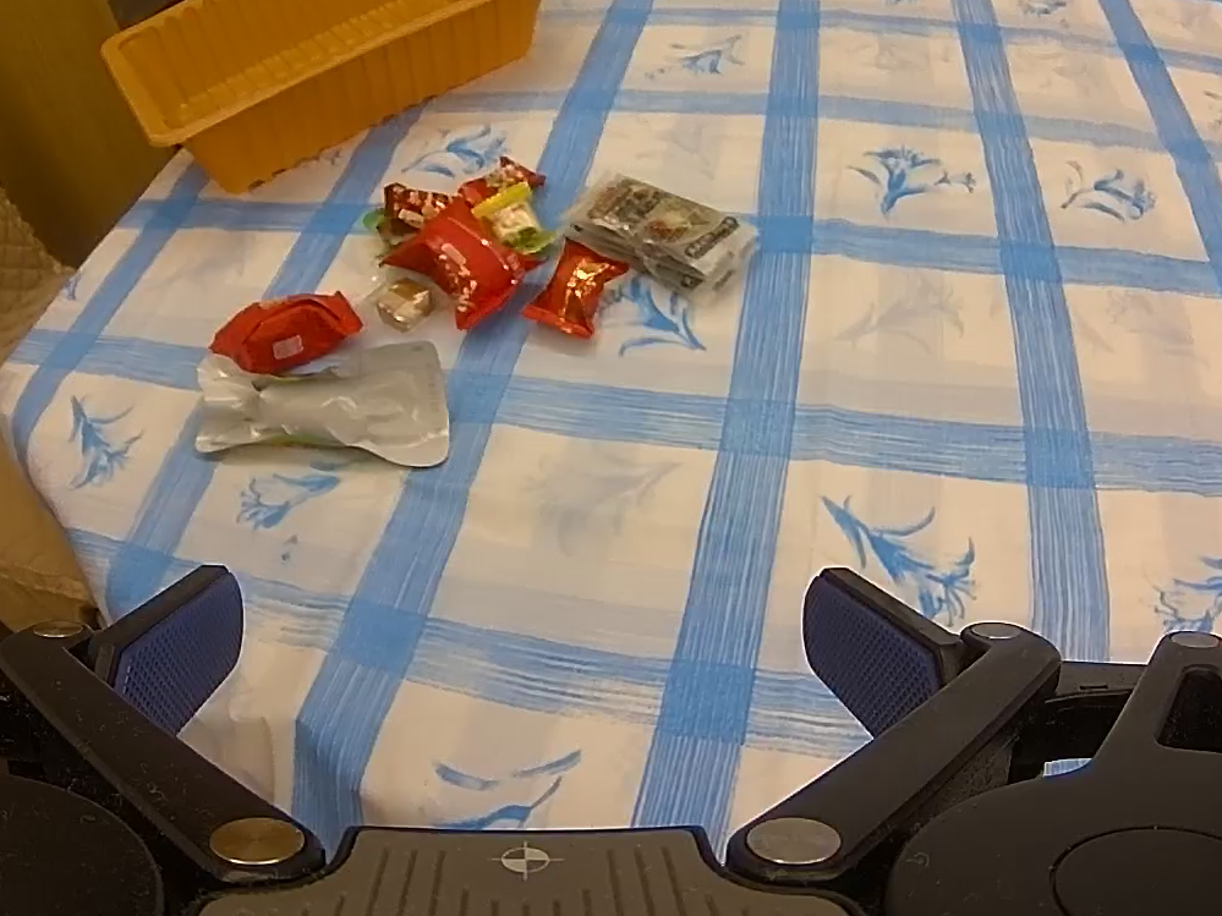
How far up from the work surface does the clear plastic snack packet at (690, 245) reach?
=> roughly 2.2 centimeters
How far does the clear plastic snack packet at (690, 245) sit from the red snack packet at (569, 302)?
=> roughly 5.8 centimeters
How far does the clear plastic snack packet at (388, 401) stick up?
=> roughly 2.5 centimeters
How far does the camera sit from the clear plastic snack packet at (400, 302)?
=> roughly 41.6 centimeters
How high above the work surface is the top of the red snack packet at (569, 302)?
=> roughly 1.9 centimeters
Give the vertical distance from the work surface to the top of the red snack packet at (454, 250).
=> roughly 3.1 centimeters
